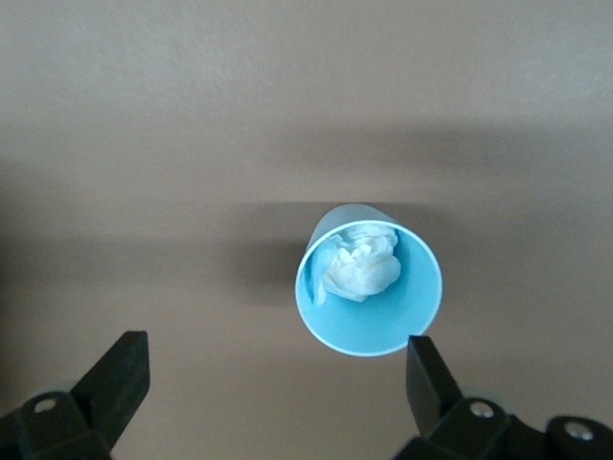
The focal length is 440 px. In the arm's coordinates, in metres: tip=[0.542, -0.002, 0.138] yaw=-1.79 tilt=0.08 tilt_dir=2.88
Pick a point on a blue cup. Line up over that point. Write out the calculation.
Blue cup: pixel (374, 326)
Spot straight below the gripper: (292, 247)
Offset right in the picture ≈ 0.051 m
Offset up in the picture ≈ -0.034 m
Picture right, in the arm's axes = (cos(yaw), sin(yaw)) = (cos(-1.79), sin(-1.79)) = (-0.217, -0.976)
Picture up, in the arm's axes = (-sin(yaw), cos(yaw)) = (0.976, -0.217)
Move = offset right × picture right + offset up × picture up = 0.051 × (-0.217, -0.976) + (-0.034) × (0.976, -0.217) = (-0.044, -0.042) m
Target = tip + move = (0.542, -0.002) + (-0.044, -0.042) = (0.498, -0.044) m
Distance to move = √((-0.044)² + (-0.042)²) = 0.061 m
Lined up already (within 0.02 m)? 0.061 ≥ 0.02, so no
